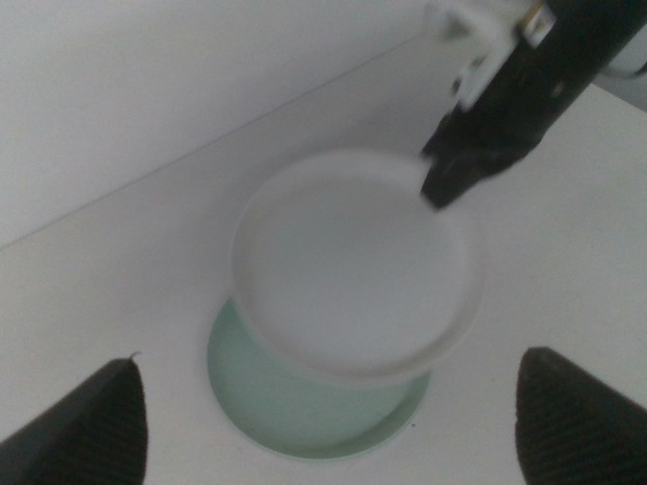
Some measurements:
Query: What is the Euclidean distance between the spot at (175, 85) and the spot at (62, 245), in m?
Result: That's roughly 0.207 metres.
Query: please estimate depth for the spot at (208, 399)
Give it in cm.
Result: Around 50.9 centimetres.
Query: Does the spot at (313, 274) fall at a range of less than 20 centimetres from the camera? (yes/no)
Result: no
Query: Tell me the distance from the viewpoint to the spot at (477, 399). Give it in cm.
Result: Somewhere near 50.8 centimetres.
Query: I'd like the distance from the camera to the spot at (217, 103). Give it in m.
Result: 0.707 metres or so.
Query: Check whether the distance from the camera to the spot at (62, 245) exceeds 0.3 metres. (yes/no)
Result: yes
